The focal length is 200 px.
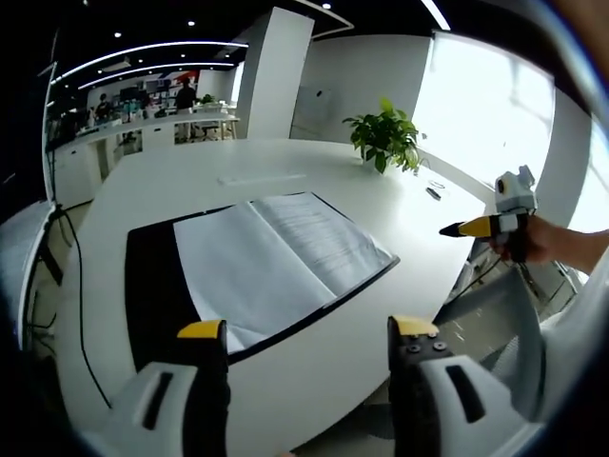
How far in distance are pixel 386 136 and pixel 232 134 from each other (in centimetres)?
292.4

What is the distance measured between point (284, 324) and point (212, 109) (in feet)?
15.71

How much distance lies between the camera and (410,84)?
186.5 centimetres

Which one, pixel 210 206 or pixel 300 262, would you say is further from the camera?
pixel 210 206

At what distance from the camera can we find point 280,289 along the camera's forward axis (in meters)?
0.27

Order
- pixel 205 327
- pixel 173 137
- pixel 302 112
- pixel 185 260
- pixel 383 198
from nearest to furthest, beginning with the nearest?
1. pixel 205 327
2. pixel 185 260
3. pixel 383 198
4. pixel 173 137
5. pixel 302 112

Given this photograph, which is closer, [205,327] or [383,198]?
[205,327]

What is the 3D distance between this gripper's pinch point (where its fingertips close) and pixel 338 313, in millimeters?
168

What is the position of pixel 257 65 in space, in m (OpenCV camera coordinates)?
(-0.684, -2.237, 2.007)

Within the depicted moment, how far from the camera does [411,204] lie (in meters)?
0.68

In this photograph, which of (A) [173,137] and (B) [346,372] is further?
(A) [173,137]

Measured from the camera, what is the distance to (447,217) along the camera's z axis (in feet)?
2.22

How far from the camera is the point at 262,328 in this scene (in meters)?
0.22

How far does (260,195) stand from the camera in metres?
0.50

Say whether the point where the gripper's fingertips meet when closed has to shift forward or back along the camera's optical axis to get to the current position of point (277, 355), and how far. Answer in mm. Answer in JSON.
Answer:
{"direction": "forward", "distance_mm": 85}

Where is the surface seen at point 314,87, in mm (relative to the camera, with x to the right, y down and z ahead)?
(131, -2587, 3010)

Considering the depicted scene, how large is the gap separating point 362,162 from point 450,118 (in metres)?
1.81

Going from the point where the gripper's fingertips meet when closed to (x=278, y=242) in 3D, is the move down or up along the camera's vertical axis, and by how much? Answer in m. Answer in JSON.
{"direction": "up", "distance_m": 0.034}

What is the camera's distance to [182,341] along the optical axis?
0.07 metres

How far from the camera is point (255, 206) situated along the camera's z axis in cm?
43.3

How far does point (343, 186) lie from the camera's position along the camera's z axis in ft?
2.19

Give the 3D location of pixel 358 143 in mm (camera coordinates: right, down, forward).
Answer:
(250, -418, 901)

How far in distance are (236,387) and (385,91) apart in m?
3.12

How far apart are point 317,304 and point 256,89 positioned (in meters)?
2.89

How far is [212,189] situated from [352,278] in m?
0.41

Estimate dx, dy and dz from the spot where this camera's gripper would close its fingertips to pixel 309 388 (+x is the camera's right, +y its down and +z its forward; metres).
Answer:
(-0.001, 0.120, 0.055)

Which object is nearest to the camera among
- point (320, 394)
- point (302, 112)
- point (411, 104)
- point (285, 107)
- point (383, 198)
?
point (320, 394)
